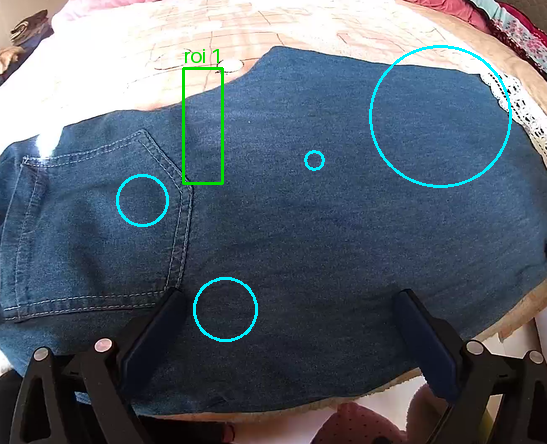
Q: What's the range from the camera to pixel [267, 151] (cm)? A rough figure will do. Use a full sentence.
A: The z-distance from the camera to pixel [267, 151] is 13 cm.
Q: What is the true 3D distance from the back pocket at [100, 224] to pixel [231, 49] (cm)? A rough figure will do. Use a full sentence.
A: distance from the back pocket at [100, 224] to pixel [231, 49] is roughly 22 cm
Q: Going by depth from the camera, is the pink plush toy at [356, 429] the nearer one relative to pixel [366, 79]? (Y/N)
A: N
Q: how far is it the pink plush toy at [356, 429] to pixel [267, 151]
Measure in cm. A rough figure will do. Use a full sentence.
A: distance from the pink plush toy at [356, 429] to pixel [267, 151] is roughly 37 cm
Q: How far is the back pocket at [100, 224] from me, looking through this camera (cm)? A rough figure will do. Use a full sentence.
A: The back pocket at [100, 224] sits 10 cm from the camera.
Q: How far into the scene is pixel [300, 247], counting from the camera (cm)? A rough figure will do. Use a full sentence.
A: The z-distance from the camera to pixel [300, 247] is 11 cm.
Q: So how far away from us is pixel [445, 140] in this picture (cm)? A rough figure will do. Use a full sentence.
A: The range from the camera to pixel [445, 140] is 14 cm.
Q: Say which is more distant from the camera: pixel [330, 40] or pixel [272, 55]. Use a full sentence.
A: Comparing pixel [272, 55] and pixel [330, 40], the more distant object is pixel [330, 40].
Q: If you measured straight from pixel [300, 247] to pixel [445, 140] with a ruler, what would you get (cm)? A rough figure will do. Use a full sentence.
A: The distance separating pixel [300, 247] and pixel [445, 140] is roughly 13 cm.
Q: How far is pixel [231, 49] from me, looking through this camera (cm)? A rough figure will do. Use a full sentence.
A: The range from the camera to pixel [231, 49] is 22 cm.
